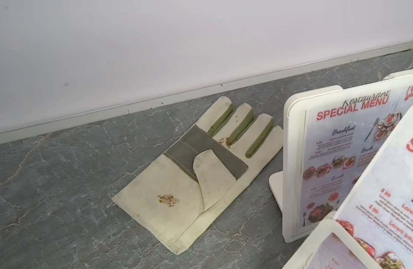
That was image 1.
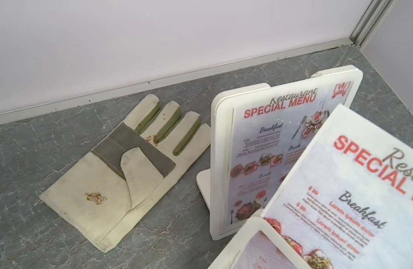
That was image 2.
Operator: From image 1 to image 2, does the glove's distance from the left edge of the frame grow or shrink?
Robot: shrink
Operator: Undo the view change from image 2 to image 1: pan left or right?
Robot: right
